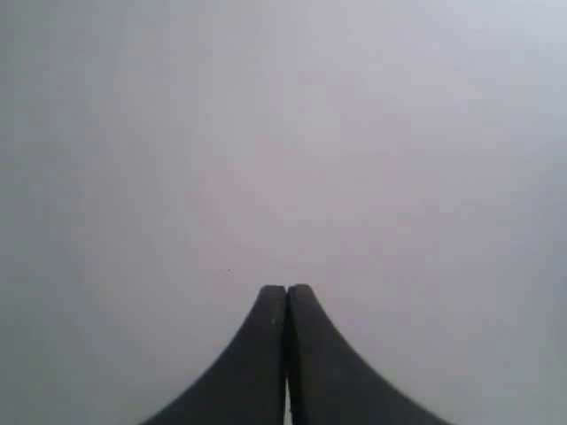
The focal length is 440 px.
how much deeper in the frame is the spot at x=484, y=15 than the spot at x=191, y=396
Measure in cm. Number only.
39.5
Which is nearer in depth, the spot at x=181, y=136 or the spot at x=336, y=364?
spot at x=336, y=364
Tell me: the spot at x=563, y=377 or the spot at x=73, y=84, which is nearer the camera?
spot at x=563, y=377
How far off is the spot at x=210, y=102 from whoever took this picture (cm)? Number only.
47.8
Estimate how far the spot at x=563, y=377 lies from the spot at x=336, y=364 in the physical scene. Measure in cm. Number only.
45.8
